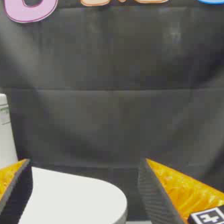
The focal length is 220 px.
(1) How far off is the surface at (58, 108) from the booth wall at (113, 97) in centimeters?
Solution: 22.8
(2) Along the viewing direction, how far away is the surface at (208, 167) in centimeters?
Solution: 86.0
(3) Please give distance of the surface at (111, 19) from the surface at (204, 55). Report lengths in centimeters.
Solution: 39.8
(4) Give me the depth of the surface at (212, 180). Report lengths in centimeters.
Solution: 87.4
